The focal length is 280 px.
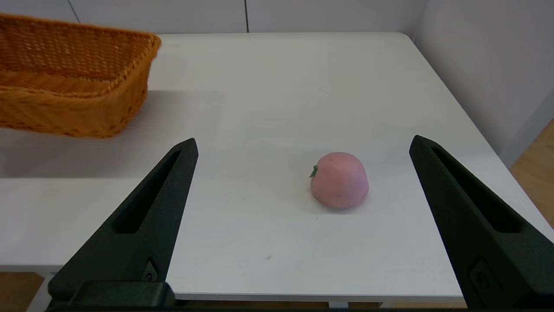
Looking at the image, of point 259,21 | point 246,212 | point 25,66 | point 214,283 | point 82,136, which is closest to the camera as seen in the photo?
point 214,283

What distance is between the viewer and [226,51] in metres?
0.591

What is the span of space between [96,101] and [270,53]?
36.2 cm

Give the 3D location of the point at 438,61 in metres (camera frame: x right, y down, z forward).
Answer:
(0.316, -0.190, 0.546)

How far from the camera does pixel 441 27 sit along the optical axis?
53.7cm

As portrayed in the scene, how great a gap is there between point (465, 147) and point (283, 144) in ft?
0.771

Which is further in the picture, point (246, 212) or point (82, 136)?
point (82, 136)

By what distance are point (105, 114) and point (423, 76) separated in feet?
1.646

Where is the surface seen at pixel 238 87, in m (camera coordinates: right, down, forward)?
(-0.067, -0.120, 0.479)

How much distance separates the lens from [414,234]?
26.7 centimetres

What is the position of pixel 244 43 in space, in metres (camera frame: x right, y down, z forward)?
(-0.072, -0.251, 0.615)

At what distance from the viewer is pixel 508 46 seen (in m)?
0.372

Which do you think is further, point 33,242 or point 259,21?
point 259,21

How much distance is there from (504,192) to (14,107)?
0.554 m

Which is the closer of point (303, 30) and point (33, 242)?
point (33, 242)

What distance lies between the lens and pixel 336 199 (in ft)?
0.914

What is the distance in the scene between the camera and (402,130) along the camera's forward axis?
0.385 m

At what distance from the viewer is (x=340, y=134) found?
38.1 cm

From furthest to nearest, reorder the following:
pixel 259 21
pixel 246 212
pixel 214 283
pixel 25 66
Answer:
pixel 259 21 > pixel 25 66 > pixel 246 212 > pixel 214 283

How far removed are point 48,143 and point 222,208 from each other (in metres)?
0.279

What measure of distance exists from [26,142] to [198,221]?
0.296 m

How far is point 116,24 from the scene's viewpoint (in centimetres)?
66.2

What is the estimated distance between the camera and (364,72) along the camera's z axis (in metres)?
0.509
